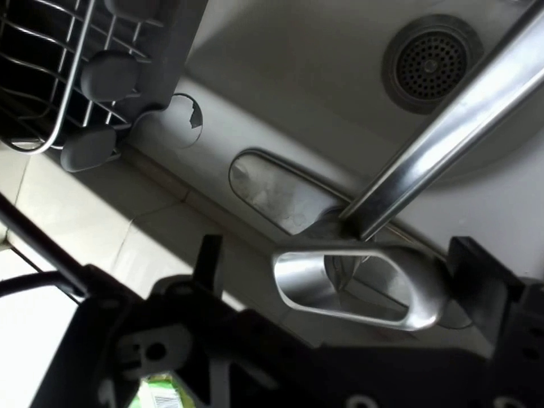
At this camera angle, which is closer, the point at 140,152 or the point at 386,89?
the point at 140,152

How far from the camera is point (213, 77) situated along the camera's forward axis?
0.422m

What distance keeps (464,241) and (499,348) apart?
0.227 ft

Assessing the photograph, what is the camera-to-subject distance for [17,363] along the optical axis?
44.4 cm

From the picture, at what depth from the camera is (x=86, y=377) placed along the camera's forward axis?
8.1 centimetres

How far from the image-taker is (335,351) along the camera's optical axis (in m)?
0.094

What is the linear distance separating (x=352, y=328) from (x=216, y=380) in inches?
11.40

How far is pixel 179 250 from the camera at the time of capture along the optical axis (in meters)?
0.358

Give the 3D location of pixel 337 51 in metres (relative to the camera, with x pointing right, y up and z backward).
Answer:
(0.085, 0.199, -0.547)

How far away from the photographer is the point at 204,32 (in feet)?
1.373

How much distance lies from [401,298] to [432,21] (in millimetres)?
344

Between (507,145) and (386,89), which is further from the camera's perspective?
(386,89)

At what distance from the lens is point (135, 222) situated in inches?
14.26

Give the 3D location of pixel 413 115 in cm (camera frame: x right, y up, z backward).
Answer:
(17.8, 11.2, -53.3)

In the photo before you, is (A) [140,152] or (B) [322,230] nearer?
(B) [322,230]

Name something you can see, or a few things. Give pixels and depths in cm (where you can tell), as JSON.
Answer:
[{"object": "spout", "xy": [477, 118], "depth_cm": 20.3}, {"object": "looped tap handle", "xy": [424, 297]}]

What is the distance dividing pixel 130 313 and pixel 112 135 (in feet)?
0.897

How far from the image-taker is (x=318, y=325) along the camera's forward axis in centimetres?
34.8
